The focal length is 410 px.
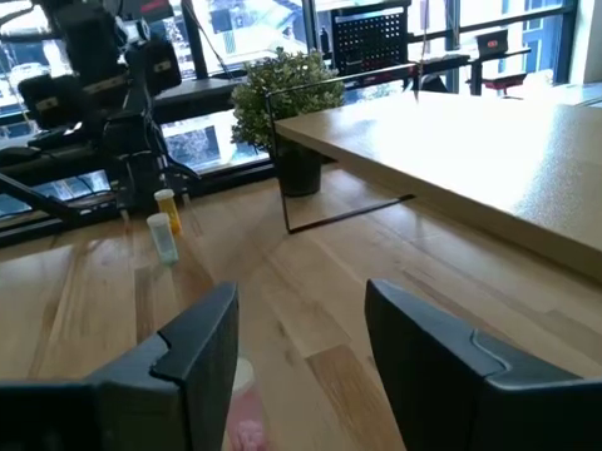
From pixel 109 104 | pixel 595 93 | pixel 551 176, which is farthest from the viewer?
pixel 595 93

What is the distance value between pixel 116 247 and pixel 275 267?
26.6 centimetres

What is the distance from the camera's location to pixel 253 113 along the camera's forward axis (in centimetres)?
57.6

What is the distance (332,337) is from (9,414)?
33.1cm

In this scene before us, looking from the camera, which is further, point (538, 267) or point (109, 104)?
point (109, 104)

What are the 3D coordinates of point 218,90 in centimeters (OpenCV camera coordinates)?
(-21.9, -35.8, 106.5)

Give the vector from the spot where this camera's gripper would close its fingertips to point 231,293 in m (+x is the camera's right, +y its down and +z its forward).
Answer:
(-0.018, -0.003, -0.016)

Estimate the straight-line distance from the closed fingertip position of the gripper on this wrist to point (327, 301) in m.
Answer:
0.297

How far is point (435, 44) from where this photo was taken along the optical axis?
4.054 metres

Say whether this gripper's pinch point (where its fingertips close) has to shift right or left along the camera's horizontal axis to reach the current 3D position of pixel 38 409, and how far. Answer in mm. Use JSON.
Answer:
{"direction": "left", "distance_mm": 24}

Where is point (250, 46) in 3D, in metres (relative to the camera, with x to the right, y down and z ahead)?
(-0.410, -1.428, 3.221)

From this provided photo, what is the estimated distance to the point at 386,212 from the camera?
570 millimetres

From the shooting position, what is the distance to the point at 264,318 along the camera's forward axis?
0.384 metres

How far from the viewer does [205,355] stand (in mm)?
67

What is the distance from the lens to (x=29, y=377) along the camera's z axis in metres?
0.343

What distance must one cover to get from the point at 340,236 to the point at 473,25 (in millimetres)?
4482

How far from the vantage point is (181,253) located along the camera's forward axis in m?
0.531

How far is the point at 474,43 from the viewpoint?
2.757m

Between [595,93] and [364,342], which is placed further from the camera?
[595,93]

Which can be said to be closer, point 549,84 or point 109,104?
point 109,104

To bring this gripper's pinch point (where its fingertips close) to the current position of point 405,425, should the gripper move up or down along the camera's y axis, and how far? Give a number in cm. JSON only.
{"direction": "down", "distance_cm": 2.3}

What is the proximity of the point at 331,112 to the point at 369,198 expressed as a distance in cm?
17.5

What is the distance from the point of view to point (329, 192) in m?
0.671

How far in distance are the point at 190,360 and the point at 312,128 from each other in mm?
384

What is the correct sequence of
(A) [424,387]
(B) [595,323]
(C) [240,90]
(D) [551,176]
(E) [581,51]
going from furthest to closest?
(E) [581,51], (C) [240,90], (B) [595,323], (D) [551,176], (A) [424,387]

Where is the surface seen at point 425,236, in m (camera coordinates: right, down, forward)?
(0.146, 0.013, 0.493)

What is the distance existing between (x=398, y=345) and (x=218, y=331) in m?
0.038
